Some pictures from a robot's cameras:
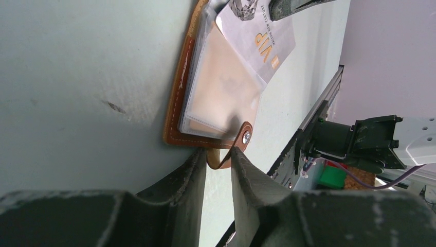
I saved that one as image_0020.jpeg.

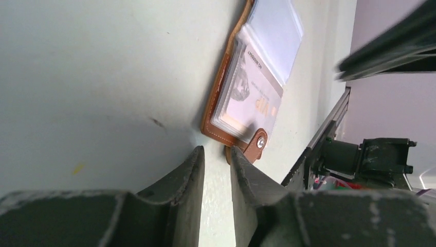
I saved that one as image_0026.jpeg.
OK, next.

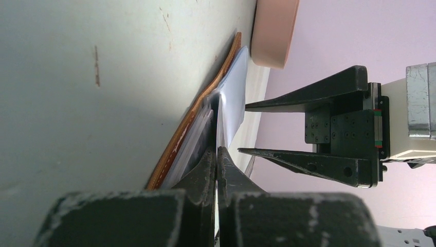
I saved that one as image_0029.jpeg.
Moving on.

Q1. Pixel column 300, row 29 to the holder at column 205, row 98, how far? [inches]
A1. About 24.7 in.

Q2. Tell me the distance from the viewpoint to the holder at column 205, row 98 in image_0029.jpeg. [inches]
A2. About 5.7 in.

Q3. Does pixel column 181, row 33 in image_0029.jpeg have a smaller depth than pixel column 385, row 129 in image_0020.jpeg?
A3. Yes.

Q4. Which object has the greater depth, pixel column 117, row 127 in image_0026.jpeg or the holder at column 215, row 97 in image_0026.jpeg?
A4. The holder at column 215, row 97 in image_0026.jpeg.

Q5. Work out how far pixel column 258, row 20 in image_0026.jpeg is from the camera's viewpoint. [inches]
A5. About 6.5 in.

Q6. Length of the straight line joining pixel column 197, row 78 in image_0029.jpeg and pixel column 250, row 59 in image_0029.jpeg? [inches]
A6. About 7.0 in.

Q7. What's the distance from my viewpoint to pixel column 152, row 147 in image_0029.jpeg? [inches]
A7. About 3.9 in.

